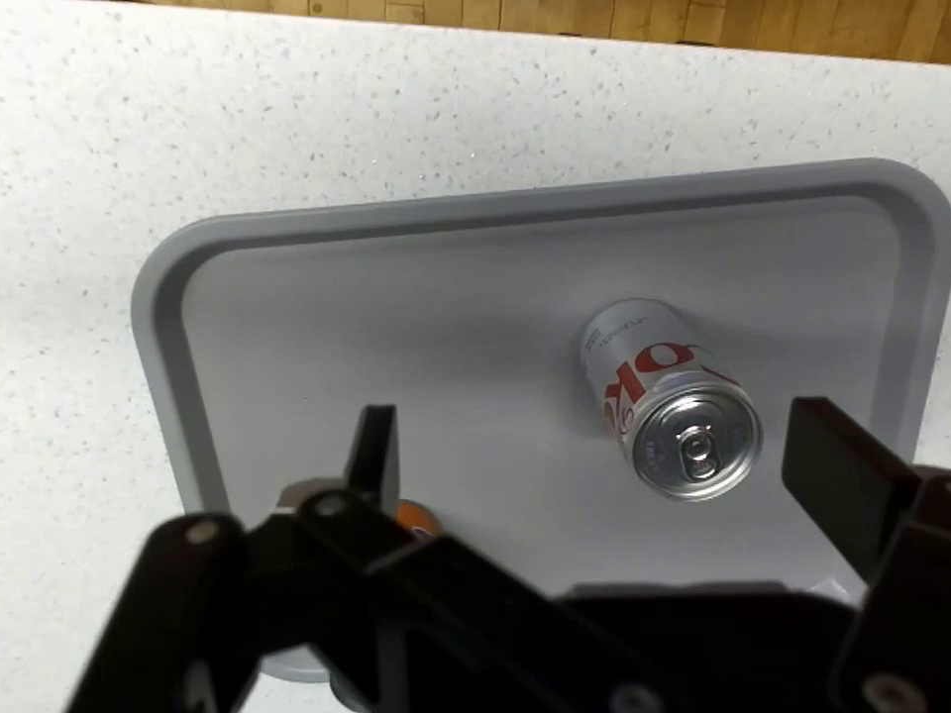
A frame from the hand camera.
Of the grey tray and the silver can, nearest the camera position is the silver can.
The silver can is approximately 0.051 meters in width.
